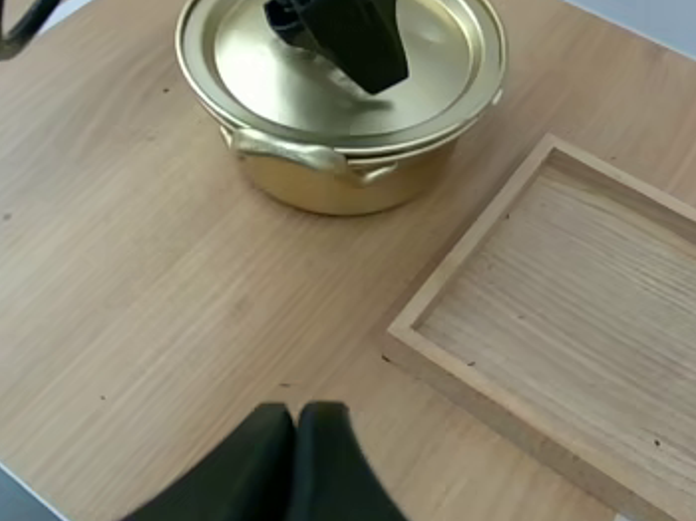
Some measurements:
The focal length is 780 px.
**How far is the point at (380, 54) from where the picture was taken?**
Somewhere near 33.1 cm.

**distance from camera to the lid near (430, 42)?**
Looks like 40.1 cm.

**What's the camera's distance to the wooden tray near (643, 339)?**
37.6 cm from the camera.

**Checking: how far is the lid near (430, 42) from the point at (516, 460)?**
Somewhere around 21.4 cm.

**What's the range from the camera to the point at (106, 14)?**
Maybe 51.6 cm.

**Work out how much farther the point at (575, 193) lies from the camera than the point at (46, 420) does.**
Something like 6.9 cm.

**Is the point at (466, 26) set back farther from the camera than the point at (516, 460)?**
yes

**How far do you reckon the point at (380, 54) is from the wooden tray near (643, 339)?**
My estimate is 18.9 cm.

